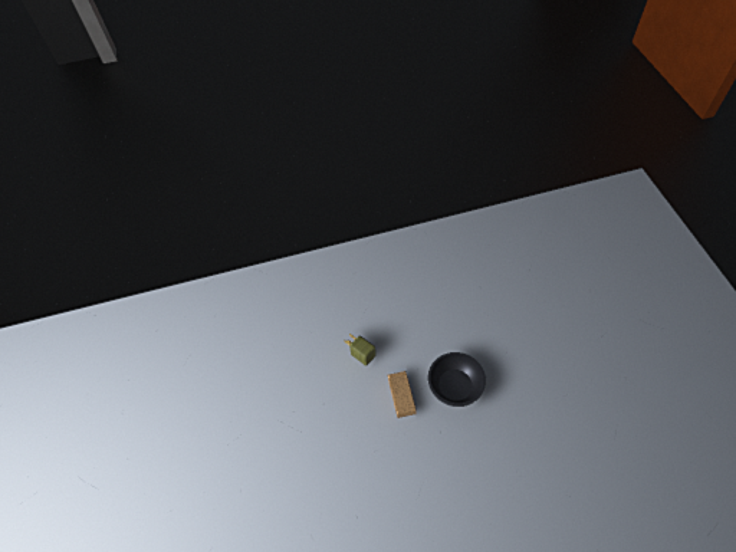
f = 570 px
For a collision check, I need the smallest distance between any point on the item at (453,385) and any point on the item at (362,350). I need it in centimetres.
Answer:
8 centimetres
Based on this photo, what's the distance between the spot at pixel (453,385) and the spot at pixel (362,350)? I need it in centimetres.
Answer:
14 centimetres
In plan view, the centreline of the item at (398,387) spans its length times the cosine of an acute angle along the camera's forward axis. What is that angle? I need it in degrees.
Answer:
7°
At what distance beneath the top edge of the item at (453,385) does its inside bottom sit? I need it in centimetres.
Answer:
2 centimetres
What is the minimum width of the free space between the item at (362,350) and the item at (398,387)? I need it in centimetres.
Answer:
4 centimetres
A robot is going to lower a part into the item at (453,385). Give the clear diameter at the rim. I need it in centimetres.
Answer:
7 centimetres
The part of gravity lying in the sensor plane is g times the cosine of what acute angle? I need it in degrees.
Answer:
56°
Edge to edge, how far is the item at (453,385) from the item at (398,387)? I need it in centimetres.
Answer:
3 centimetres
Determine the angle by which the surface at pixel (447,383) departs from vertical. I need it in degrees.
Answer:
89°
